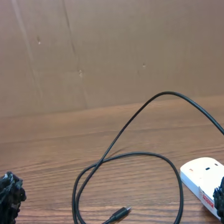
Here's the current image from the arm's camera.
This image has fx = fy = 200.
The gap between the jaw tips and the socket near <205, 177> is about 9.4 inches.
